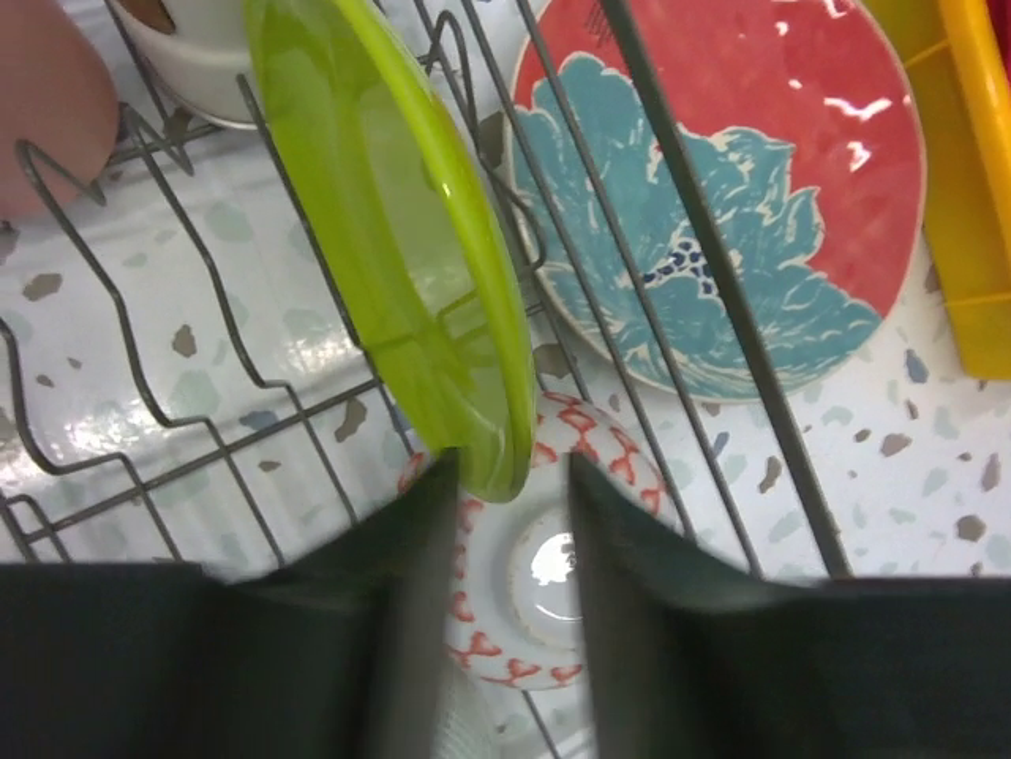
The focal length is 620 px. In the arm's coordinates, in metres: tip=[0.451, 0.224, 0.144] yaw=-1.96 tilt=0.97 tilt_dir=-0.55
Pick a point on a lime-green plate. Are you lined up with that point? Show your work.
Lime-green plate: pixel (370, 146)
Spot straight below the gripper: (512, 463)
Gap right in the image ~ -0.035 m
Gap up in the image ~ 0.078 m
Image right, in the arm's axes = (cos(yaw), sin(yaw)) = (cos(-1.96), sin(-1.96)) = (-0.379, -0.925)
Image up, in the arm's axes = (-sin(yaw), cos(yaw)) = (0.925, -0.379)
Move = gap right * image right + gap up * image up = -0.035 * (-0.379, -0.925) + 0.078 * (0.925, -0.379) = (0.085, 0.003) m
Target = tip + move = (0.451, 0.224) + (0.085, 0.003) = (0.536, 0.227) m
Length of the move = sqrt(0.085**2 + 0.003**2) = 0.085 m
Lined up (within 0.02 m)? 0.085 >= 0.02, so no
